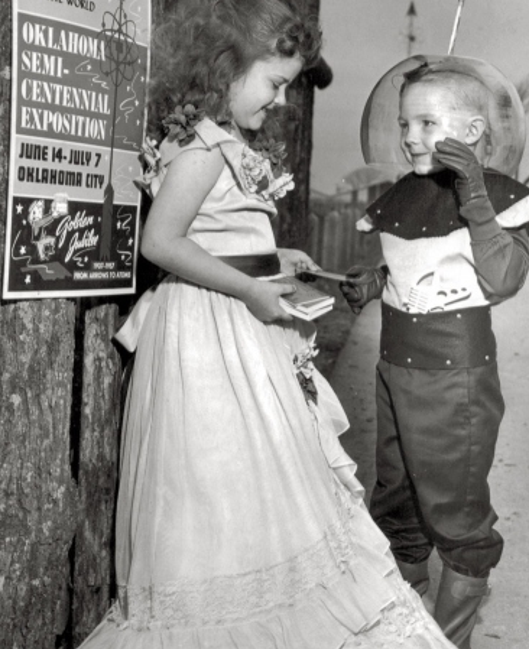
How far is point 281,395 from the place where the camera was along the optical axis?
2.31 m

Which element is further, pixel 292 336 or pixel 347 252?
pixel 347 252

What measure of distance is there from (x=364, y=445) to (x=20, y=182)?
2442 millimetres

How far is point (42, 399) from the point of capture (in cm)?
226

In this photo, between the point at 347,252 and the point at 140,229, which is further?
the point at 347,252

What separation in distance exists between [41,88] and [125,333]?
0.62m

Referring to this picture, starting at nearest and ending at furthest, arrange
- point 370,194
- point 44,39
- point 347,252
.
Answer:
point 44,39, point 370,194, point 347,252

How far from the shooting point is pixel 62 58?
2197mm

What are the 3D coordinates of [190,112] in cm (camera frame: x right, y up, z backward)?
(-18, 51, -228)

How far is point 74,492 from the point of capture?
236 centimetres

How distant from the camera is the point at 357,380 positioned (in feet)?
16.7

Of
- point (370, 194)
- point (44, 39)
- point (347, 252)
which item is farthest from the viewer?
point (347, 252)

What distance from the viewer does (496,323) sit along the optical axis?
5.07 metres

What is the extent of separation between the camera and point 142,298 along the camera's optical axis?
240 cm

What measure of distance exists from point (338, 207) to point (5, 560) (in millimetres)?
4017

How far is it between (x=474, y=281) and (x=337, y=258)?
13.9ft

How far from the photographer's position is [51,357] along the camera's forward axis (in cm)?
227

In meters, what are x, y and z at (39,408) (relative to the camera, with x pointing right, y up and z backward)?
(-0.53, -0.20, -2.26)

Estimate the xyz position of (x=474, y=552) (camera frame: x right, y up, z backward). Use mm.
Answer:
(562, -610, -2540)

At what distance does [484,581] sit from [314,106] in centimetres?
245

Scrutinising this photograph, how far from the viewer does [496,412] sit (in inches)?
99.9

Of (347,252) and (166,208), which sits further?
(347,252)

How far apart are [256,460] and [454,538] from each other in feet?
2.12
